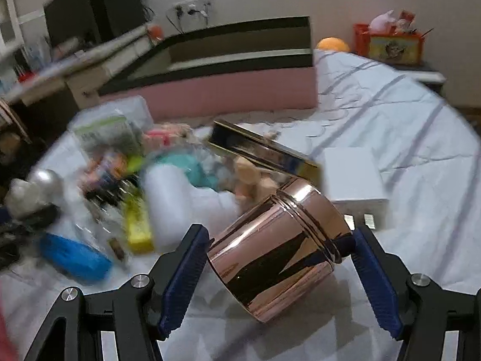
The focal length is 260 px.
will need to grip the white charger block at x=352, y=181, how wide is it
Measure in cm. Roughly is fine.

4cm.

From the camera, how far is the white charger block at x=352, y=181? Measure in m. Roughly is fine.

0.15m.

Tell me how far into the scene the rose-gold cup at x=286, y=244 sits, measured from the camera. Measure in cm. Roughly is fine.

10cm.

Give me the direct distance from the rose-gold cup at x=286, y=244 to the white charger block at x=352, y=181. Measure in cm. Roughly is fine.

7cm.

